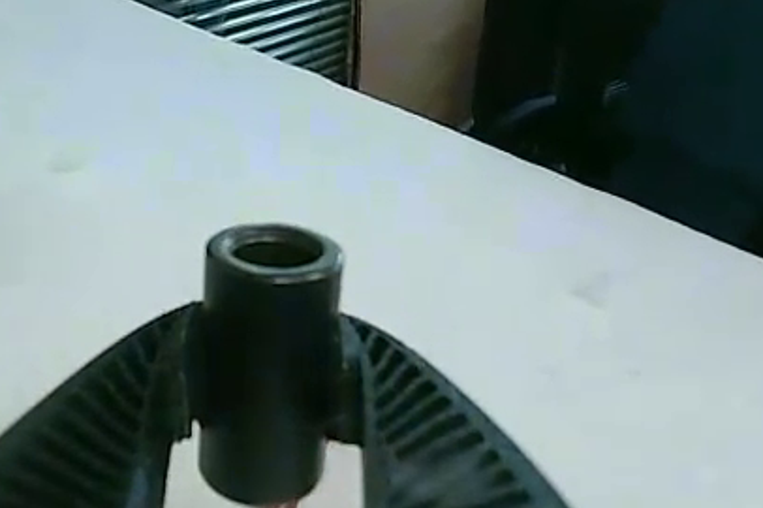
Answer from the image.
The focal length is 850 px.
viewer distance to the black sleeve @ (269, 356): 119 mm.
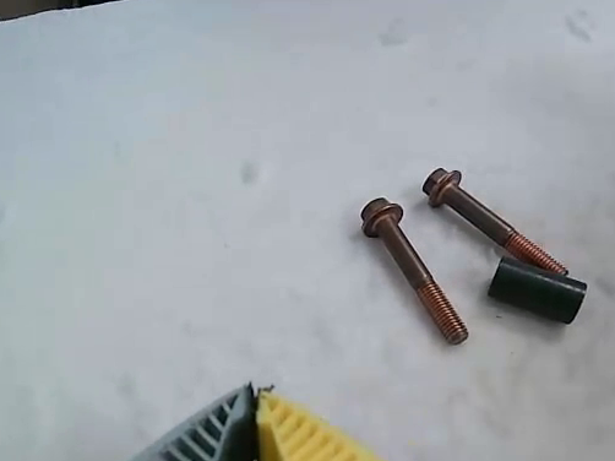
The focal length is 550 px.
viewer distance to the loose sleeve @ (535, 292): 218 mm.
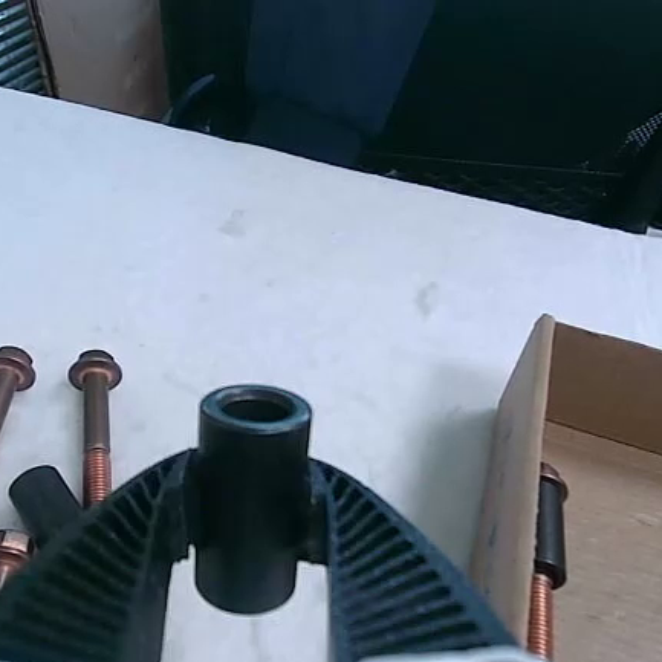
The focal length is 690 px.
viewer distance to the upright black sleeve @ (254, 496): 118 mm.
